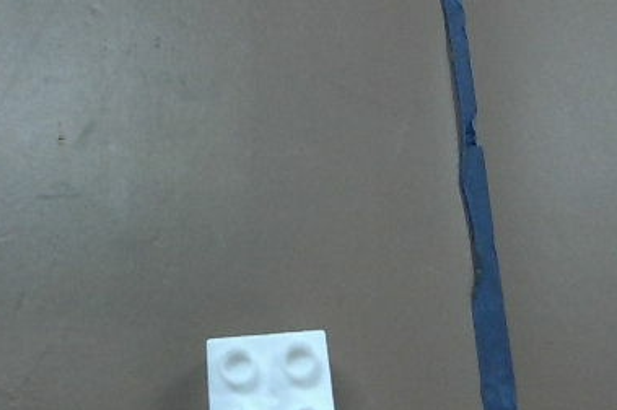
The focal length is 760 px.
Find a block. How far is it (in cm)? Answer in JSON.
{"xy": [272, 409], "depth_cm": 19.0}
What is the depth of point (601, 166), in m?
0.249
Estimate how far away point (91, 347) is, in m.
0.216
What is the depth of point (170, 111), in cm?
25.0
